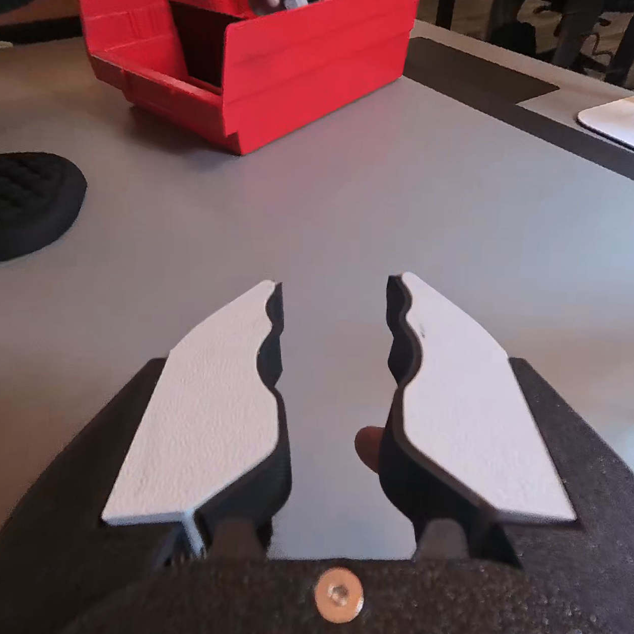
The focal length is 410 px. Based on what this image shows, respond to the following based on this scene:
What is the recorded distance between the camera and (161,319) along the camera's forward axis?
9.60 inches

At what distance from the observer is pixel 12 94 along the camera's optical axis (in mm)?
476

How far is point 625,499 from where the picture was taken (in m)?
0.062

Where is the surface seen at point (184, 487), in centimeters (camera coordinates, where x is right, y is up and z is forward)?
(-2.1, -2.7, 6.8)

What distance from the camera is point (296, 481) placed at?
17.8 cm

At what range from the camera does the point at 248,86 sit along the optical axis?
32.8cm

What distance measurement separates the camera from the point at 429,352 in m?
0.093

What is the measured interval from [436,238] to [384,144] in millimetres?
146

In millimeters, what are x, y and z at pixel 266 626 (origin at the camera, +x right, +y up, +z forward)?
(-5, -35, 48)

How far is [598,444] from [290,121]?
1.281 feet

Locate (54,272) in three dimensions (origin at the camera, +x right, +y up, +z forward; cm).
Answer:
(-16.8, 3.0, 27.4)

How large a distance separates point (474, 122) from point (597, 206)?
0.165m

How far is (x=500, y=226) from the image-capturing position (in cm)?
29.3

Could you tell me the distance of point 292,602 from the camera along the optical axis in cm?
5.0

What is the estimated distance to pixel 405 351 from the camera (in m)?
0.097
